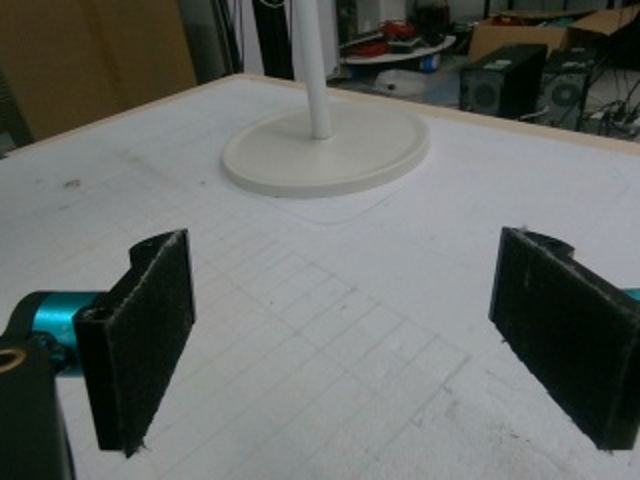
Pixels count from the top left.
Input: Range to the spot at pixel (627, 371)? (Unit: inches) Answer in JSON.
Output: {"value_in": 2.7}
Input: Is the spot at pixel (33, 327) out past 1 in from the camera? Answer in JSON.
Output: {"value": true}
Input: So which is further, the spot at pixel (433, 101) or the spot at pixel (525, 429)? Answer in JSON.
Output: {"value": "spot at pixel (433, 101)"}
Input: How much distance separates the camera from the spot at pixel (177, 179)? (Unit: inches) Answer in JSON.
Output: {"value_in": 16.9}
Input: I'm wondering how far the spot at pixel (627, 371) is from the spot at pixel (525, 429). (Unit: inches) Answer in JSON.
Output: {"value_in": 5.4}
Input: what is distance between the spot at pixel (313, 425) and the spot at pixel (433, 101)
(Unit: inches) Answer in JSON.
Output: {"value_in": 95.0}
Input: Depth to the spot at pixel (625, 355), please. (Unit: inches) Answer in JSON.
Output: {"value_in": 2.7}
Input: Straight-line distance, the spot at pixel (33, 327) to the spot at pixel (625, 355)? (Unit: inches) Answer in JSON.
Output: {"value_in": 3.7}
